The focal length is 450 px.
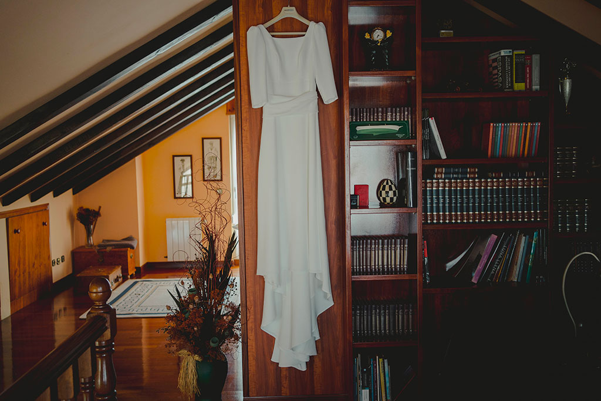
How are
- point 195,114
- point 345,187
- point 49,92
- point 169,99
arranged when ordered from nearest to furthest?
point 345,187
point 49,92
point 169,99
point 195,114

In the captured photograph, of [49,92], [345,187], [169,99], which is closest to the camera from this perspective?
[345,187]

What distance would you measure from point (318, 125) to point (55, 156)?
10.4ft

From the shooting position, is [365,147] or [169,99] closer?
[365,147]

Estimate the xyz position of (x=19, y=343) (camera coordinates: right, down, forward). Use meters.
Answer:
(-2.70, 1.37, 4.32)

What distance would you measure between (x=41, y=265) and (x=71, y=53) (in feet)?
13.6

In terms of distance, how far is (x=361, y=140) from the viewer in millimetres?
2637

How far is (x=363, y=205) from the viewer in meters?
2.86

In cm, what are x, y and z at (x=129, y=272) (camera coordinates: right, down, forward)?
(-260, 110, 684)

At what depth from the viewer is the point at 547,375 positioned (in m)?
2.32

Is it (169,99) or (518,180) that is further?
(169,99)

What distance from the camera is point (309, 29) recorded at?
2.63 m

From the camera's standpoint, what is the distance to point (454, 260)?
2984 millimetres

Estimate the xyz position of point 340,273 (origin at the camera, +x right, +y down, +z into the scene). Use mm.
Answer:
(253, 461, 2834)

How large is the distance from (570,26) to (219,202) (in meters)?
5.64

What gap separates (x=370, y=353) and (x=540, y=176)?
5.09ft

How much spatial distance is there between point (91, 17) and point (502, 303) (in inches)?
119

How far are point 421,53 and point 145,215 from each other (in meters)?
5.97

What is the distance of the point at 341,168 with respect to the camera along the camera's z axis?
8.87ft

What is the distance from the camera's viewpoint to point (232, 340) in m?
2.94

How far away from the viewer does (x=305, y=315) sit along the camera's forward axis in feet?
8.56

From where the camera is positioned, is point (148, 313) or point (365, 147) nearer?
point (365, 147)

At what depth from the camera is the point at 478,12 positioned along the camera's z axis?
297cm
